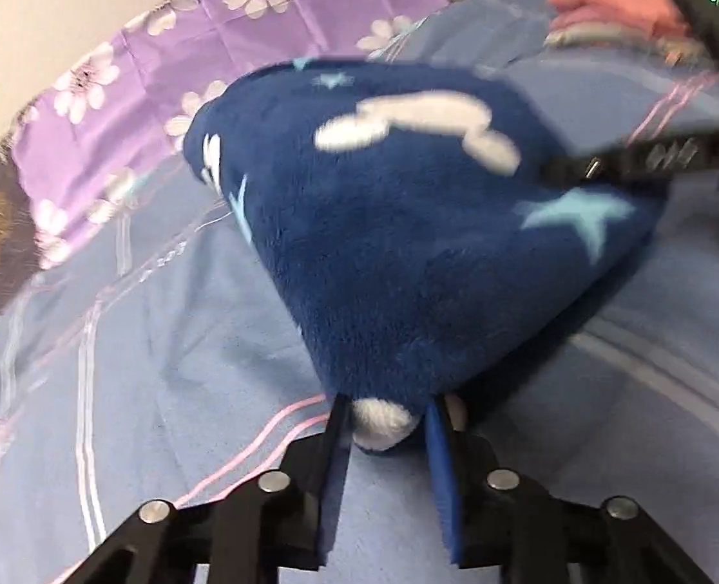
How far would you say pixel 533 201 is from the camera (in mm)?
155

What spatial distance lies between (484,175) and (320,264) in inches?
3.15

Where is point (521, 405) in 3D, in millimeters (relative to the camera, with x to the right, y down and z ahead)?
(68, 48, 153)

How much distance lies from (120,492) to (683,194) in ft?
1.375

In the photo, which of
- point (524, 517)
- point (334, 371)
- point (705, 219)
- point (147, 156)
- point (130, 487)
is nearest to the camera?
point (524, 517)

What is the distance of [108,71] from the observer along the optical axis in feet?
2.803

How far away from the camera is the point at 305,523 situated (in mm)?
70

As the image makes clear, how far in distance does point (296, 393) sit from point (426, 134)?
14.6cm

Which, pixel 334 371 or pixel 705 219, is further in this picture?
pixel 705 219

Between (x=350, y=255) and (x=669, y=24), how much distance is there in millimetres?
467

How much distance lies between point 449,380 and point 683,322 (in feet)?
0.407

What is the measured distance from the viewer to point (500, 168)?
0.166 metres

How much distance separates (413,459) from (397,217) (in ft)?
0.327

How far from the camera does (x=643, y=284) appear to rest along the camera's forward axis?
166 millimetres

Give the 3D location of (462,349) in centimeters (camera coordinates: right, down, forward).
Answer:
(3.6, 2.0, 13.4)

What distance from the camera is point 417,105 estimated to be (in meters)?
0.193

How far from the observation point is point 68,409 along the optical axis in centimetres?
29.5

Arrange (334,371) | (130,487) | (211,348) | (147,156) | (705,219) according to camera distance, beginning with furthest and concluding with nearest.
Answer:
(147,156) → (211,348) → (130,487) → (705,219) → (334,371)

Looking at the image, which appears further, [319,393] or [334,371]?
[319,393]

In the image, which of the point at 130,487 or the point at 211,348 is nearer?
the point at 130,487

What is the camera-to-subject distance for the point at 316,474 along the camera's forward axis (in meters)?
0.084

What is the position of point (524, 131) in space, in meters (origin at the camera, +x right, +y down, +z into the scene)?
(0.083, -0.084, 0.181)

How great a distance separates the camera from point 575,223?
0.461 ft
